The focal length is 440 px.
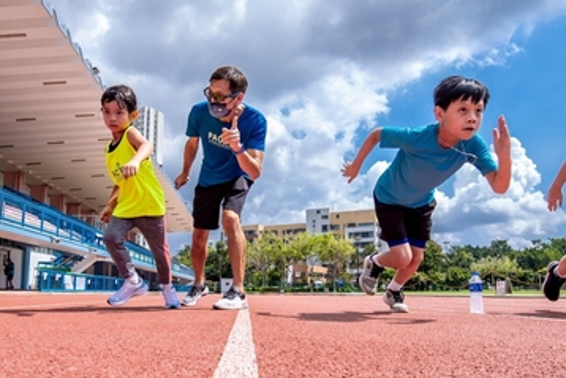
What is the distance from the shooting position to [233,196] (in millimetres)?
4161

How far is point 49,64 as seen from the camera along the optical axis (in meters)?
14.1

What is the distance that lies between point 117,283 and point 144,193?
23.6 m

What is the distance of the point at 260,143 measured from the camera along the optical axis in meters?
4.28

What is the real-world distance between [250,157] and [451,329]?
2229mm

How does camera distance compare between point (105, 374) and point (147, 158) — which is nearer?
point (105, 374)

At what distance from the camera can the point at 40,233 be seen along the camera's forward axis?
17.7 m

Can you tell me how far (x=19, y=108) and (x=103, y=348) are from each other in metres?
18.2

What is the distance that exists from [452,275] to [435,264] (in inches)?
230

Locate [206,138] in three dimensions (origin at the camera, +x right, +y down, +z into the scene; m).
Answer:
(-0.77, -0.48, 4.32)

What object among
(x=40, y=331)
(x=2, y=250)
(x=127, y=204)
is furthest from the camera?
(x=2, y=250)

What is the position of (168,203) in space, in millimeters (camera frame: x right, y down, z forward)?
(-9460, 1242, 35217)

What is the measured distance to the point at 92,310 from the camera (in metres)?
3.62

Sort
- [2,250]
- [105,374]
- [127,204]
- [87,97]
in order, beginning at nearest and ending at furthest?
[105,374], [127,204], [87,97], [2,250]

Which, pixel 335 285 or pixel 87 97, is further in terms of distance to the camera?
pixel 335 285

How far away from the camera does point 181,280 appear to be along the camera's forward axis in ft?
181

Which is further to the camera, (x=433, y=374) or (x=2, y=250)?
(x=2, y=250)

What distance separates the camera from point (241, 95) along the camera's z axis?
161 inches

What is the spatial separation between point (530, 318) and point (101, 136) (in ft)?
63.0

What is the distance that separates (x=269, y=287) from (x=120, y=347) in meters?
64.7

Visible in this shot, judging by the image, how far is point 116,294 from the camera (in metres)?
3.94

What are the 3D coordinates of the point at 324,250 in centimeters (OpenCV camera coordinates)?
(551, 865, 6034)

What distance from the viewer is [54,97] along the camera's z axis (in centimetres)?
1608
